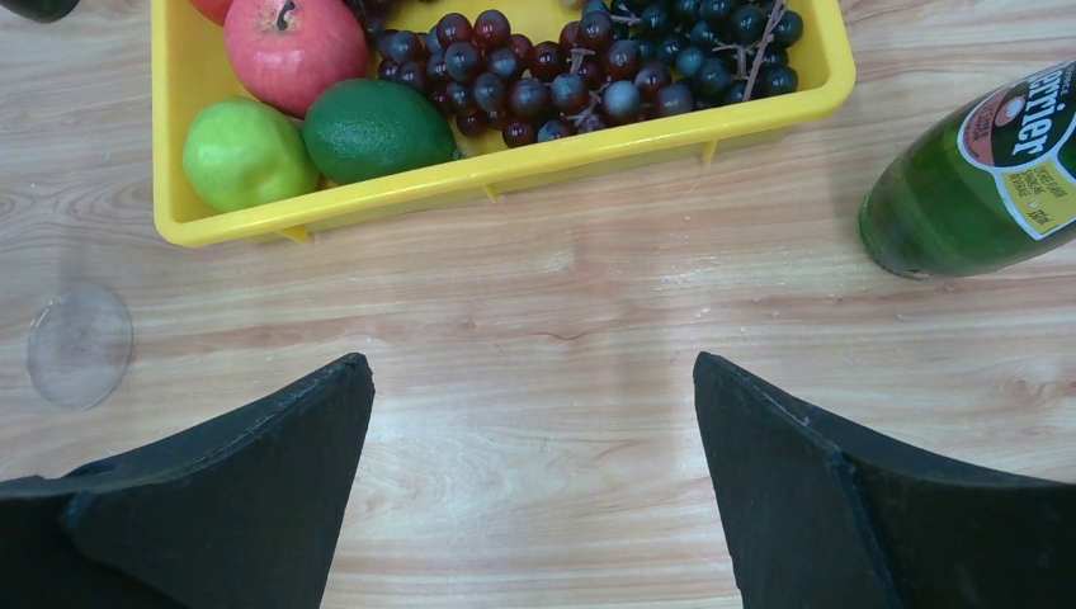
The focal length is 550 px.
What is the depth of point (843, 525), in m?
0.076
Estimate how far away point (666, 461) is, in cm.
29.6
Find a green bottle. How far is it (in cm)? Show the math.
Position in the image: (970, 206)
Endpoints: (953, 114), (1014, 263)
Size in the image = √((1014 - 953)² + (263 - 114)²) = 161 px
Physical size ≈ 6.5 cm
Distance from the camera = focal length · physical size / size in the image = 550 · 6.5 / 161 = 22.2 cm
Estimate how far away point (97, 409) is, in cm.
36.3
